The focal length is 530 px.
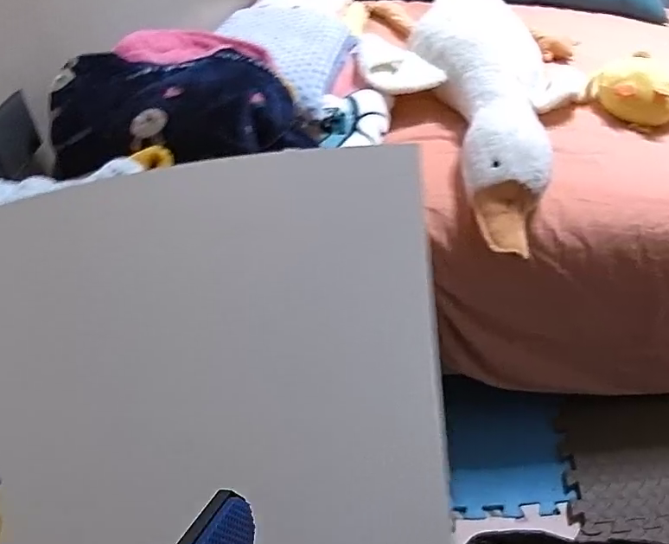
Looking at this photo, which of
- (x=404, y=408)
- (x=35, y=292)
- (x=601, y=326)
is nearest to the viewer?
(x=404, y=408)

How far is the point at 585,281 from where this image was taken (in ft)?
2.495

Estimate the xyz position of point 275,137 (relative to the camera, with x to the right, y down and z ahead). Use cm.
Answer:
(-7.0, -15.0, 58.6)

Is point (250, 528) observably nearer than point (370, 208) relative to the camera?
Yes

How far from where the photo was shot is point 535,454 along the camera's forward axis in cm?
92.4

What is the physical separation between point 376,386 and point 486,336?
2.193ft

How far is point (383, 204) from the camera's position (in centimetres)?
31.8

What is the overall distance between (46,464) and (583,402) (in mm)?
1013

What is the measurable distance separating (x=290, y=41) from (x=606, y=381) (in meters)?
0.867

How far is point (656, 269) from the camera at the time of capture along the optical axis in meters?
0.733

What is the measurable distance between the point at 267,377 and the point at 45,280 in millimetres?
189

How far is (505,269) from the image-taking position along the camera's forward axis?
760 millimetres

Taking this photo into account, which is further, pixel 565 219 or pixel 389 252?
pixel 565 219

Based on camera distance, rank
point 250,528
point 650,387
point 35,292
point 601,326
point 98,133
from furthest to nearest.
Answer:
point 650,387 → point 601,326 → point 98,133 → point 35,292 → point 250,528

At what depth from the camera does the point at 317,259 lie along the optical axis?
0.289m

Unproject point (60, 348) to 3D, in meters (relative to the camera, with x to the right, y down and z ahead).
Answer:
(-0.156, 0.035, 0.270)

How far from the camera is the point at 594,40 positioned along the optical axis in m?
1.283

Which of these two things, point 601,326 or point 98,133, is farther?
point 601,326

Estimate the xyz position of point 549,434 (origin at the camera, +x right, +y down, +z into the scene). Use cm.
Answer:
(41.4, 31.5, 94.7)

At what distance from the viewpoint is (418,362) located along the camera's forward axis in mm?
230

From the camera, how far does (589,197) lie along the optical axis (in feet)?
2.499

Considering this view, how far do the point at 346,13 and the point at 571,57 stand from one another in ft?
2.046

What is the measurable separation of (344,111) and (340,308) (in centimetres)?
62.8
